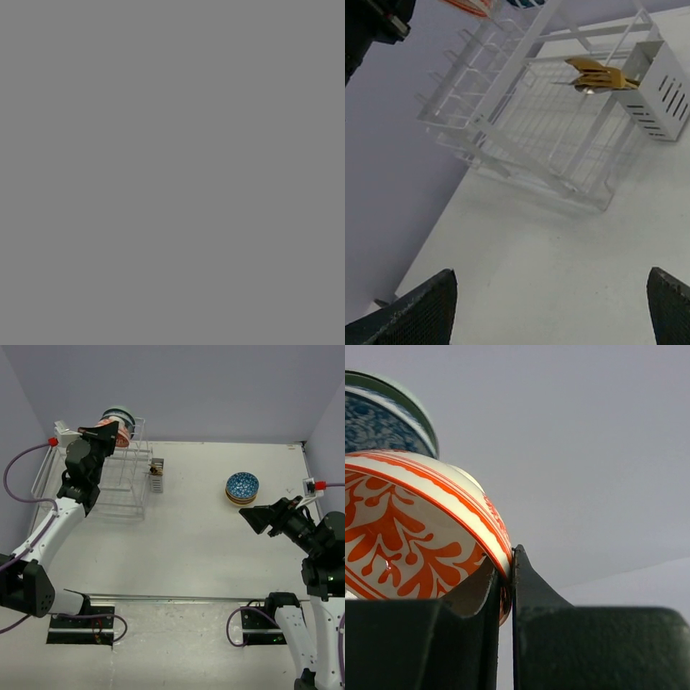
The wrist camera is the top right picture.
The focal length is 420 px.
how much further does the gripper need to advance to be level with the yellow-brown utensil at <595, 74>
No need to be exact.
Around 35 cm forward.

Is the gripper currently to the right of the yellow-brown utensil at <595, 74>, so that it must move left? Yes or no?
No.

